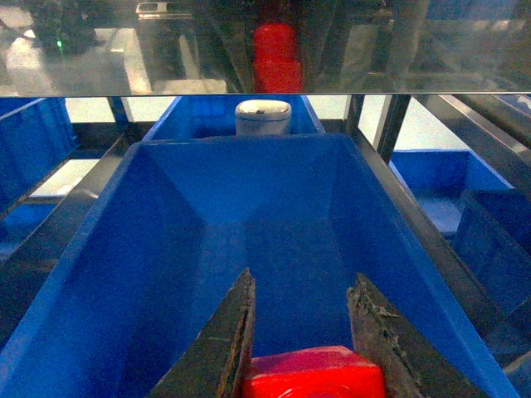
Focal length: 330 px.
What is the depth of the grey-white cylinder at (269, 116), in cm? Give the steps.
Physical size ~ 13.3 cm
Edge pixels: (236, 117), (290, 116)
Size in the image = sqrt((290 - 236)**2 + (117 - 116)**2) = 54 px
Distance from the camera = focal length * physical size / size in the image = 330 * 13.3 / 54 = 81.3 cm
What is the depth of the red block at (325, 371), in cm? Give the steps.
Physical size ~ 3.1 cm
Edge pixels: (248, 371), (382, 371)
Size in the image = 382 - 248 = 134 px
Distance from the camera = focal length * physical size / size in the image = 330 * 3.1 / 134 = 7.6 cm
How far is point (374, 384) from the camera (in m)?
0.075
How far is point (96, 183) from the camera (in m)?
0.752
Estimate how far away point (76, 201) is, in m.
0.670
